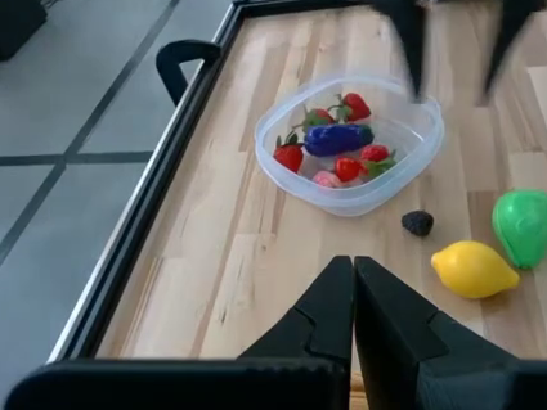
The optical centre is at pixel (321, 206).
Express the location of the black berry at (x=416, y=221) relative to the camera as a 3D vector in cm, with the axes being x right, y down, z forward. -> 8.6, 1.4, 37.5
